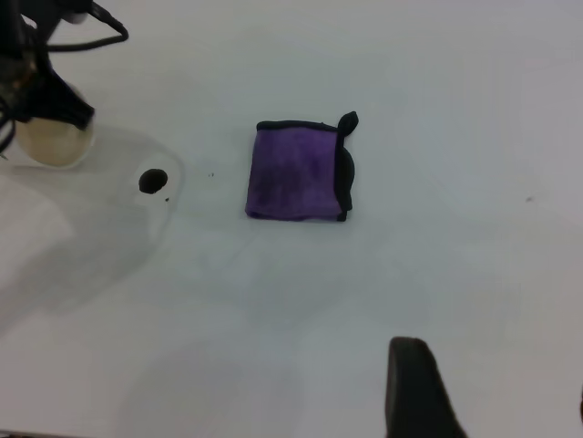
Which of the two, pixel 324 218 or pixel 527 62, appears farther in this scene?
pixel 527 62

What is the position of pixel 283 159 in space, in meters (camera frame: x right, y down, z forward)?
(-0.003, -0.070, 0.596)

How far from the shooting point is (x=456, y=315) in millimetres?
502

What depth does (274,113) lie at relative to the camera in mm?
648

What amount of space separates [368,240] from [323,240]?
0.145 ft

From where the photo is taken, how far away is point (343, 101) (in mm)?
648

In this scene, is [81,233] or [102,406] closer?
[102,406]

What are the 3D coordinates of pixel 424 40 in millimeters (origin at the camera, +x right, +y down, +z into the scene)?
(170, -227, 691)

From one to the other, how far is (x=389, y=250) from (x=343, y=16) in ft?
1.15

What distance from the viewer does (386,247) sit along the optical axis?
543 mm

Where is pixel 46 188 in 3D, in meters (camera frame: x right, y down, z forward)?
(-0.265, -0.039, 0.616)

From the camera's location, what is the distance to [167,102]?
2.202ft

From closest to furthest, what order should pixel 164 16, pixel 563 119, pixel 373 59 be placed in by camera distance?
pixel 563 119 < pixel 373 59 < pixel 164 16

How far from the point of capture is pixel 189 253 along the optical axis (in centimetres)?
55.8

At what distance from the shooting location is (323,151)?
23.50 inches

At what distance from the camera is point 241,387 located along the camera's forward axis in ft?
1.59

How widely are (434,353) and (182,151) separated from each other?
13.59 inches

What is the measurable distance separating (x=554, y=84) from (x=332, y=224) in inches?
12.27

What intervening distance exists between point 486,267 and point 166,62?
45.9 cm

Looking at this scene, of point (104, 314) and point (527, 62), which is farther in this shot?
point (527, 62)

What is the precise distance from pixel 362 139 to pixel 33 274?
1.221 feet

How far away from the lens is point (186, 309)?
52.7cm

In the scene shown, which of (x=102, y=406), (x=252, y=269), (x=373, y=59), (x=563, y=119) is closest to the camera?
(x=102, y=406)
